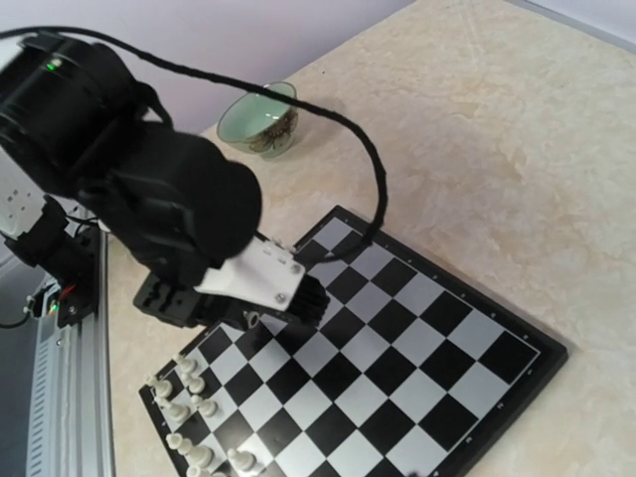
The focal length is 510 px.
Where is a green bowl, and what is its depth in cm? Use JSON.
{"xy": [256, 114], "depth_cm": 69.6}
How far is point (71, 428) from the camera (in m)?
0.52
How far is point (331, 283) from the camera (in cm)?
46.4
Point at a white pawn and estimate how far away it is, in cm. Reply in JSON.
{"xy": [241, 459], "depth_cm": 37.9}
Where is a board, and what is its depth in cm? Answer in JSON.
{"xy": [415, 370], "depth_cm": 37.0}
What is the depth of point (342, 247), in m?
0.49
